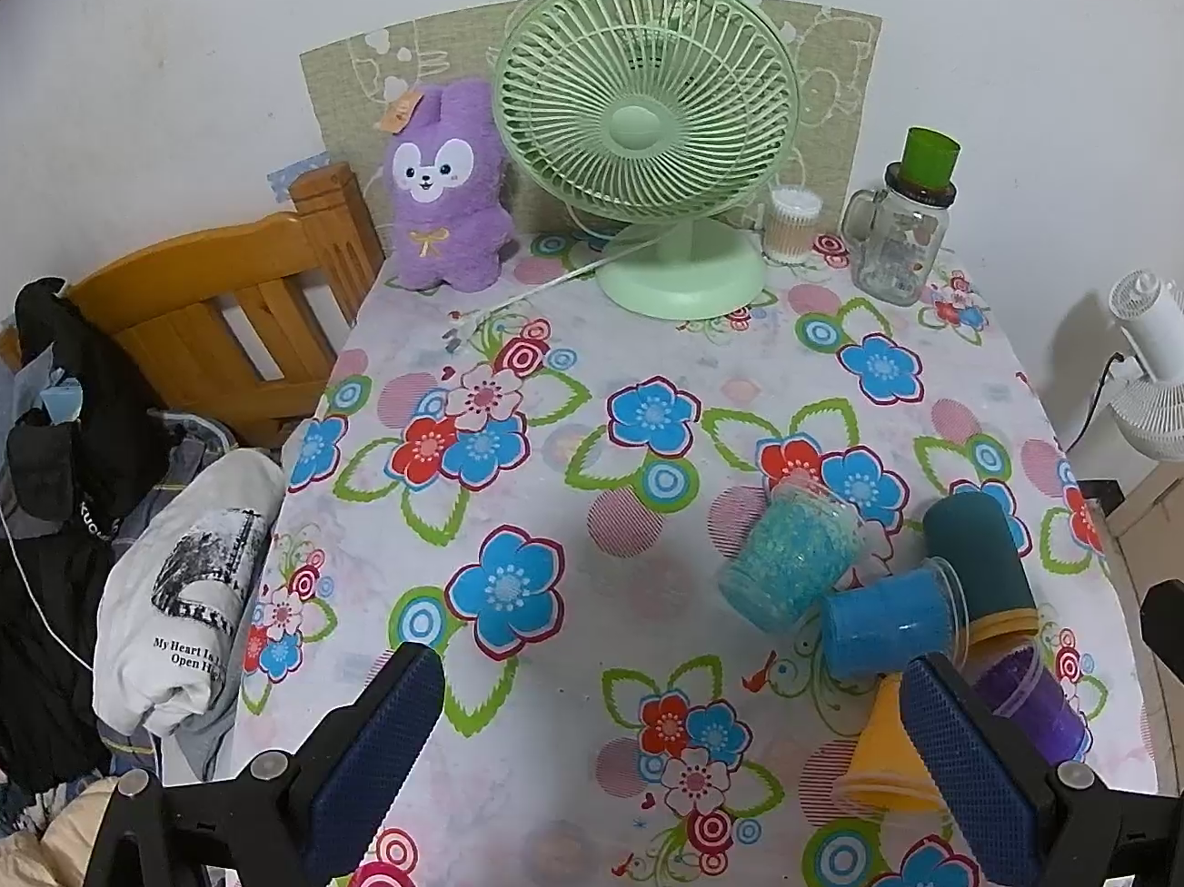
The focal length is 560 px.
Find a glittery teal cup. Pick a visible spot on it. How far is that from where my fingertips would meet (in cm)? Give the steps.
Where the fingertips would meet: at (665, 634), depth ≈ 13.1 cm
Glittery teal cup: at (800, 546), depth ≈ 32.4 cm
Forward = object depth - fingertip depth = 32.4 - 13.1 = 19.3 cm
Right of the fingertips ≈ 8.0 cm
Down from the fingertips ≈ -0.1 cm
Straight-line distance = sqrt(forward^2 + right^2 + down^2) = sqrt(19.3^2 + 8.0^2 + (-0.1)^2) = 20.9 cm
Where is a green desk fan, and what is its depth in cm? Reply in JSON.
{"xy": [644, 91], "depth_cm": 29.2}
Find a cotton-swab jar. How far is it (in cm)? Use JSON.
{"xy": [790, 218], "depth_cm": 52.4}
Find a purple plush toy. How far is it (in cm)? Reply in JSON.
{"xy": [447, 156], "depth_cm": 44.2}
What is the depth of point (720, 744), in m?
0.319
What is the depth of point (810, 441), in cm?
44.3
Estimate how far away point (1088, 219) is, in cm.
56.0
